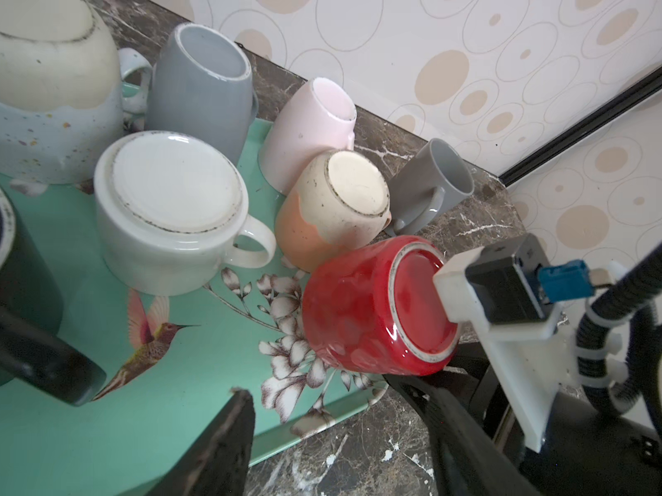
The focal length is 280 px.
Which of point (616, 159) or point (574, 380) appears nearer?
point (574, 380)

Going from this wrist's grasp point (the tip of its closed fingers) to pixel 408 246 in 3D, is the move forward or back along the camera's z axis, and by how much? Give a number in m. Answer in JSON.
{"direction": "forward", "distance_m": 0.076}

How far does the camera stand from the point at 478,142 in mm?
698

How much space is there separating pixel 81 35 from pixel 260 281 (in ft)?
0.62

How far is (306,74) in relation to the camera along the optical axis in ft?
1.60

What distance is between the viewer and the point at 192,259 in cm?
17.3

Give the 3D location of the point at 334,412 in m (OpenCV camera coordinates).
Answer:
(0.003, 0.132, 0.239)

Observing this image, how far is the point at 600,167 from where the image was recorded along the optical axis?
2.147 feet

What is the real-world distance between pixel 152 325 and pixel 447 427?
0.21m

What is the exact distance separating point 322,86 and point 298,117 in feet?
0.12

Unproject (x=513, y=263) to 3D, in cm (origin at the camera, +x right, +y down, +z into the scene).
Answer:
(7.7, 0.6, 11.4)

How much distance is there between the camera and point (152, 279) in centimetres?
18.9

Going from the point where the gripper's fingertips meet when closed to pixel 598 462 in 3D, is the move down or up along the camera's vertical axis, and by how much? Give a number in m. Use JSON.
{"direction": "down", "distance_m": 0.040}

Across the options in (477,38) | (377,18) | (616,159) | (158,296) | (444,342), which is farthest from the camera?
(616,159)

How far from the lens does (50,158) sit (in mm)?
190

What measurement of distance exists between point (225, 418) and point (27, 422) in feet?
0.53

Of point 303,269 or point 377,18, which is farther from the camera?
point 377,18

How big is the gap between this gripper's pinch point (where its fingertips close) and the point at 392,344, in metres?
0.07

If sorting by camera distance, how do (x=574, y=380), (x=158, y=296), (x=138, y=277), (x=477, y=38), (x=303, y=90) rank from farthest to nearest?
(x=477, y=38) → (x=303, y=90) → (x=158, y=296) → (x=138, y=277) → (x=574, y=380)

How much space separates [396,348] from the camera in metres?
0.15

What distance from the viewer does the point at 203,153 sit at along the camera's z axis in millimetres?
189

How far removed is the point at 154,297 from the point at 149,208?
0.09 metres

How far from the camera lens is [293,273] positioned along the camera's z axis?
0.28 meters

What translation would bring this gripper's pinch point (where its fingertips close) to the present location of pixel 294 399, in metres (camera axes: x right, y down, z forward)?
(-0.033, 0.067, 0.140)

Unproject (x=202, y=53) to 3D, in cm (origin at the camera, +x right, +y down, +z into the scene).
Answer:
(-9.1, -12.9, 20.2)

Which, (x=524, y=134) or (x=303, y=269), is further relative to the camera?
(x=524, y=134)

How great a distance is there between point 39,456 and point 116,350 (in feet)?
0.18
